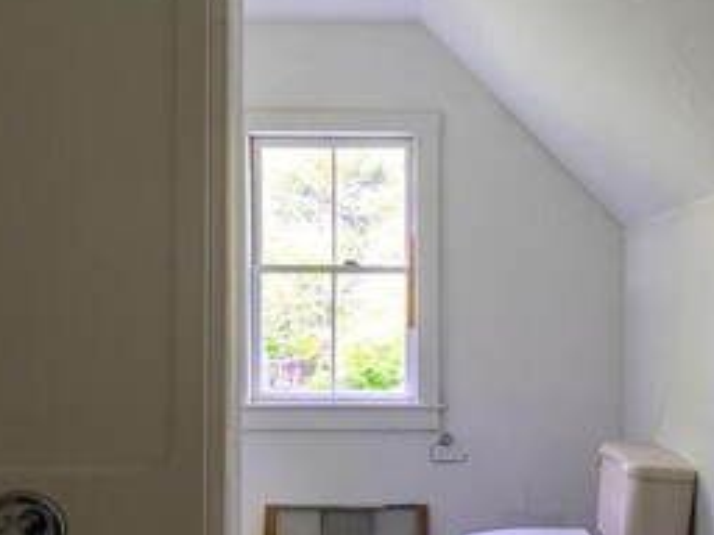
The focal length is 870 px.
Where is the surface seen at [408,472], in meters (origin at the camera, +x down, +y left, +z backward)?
(0.82, -0.21, -3.42)

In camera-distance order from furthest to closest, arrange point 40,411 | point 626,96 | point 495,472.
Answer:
point 495,472 → point 626,96 → point 40,411

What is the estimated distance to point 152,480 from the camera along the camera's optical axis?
1737mm

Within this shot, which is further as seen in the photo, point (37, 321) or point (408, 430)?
point (408, 430)

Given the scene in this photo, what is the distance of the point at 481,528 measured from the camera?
337 cm

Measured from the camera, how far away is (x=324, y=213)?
11.7ft

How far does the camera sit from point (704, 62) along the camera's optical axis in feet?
5.84

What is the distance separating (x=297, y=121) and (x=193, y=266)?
182 centimetres

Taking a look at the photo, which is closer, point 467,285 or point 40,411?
point 40,411

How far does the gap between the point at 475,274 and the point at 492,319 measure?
0.19 meters

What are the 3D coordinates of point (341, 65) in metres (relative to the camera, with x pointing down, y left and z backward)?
(-0.80, 0.05, -3.49)

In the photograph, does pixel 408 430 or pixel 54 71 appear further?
pixel 408 430

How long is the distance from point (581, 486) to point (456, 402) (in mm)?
594

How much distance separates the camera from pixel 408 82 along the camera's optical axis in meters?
3.49

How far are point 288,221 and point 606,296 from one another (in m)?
1.32

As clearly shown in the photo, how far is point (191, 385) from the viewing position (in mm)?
1748

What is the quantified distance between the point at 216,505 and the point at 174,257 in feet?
1.66

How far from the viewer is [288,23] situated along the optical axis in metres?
3.51

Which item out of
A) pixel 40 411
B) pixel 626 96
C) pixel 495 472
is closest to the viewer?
pixel 40 411

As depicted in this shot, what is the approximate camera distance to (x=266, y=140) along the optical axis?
3568 mm

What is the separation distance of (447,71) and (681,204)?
47.3 inches

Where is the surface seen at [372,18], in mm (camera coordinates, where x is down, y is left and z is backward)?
(-965, -70, -3423)

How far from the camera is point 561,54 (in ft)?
7.95
